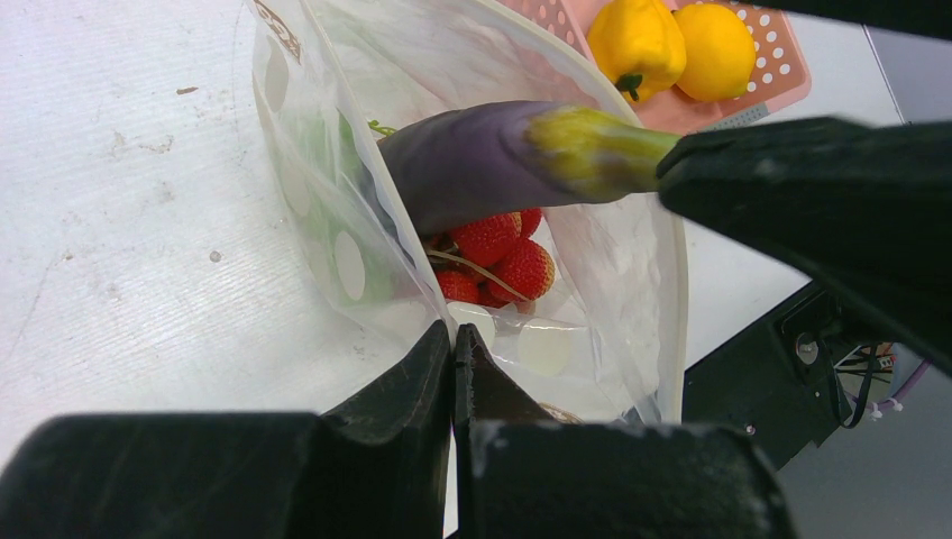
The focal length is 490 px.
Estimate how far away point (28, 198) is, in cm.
27.6
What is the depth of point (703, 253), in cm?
44.4
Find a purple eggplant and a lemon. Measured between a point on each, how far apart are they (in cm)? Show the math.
Purple eggplant: pixel (491, 160), depth: about 13.4 cm
Lemon: pixel (719, 42), depth: about 39.4 cm
Offset in the image plane: about 25.3 cm
Depth offset = 39.4 - 13.4 = 26.0 cm
Distance = sqrt(offset in the image plane^2 + depth offset^2) = sqrt(25.3^2 + 26.0^2) = 36.3 cm
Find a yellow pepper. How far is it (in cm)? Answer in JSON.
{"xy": [635, 42], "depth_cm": 35.6}
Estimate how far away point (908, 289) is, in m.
0.080
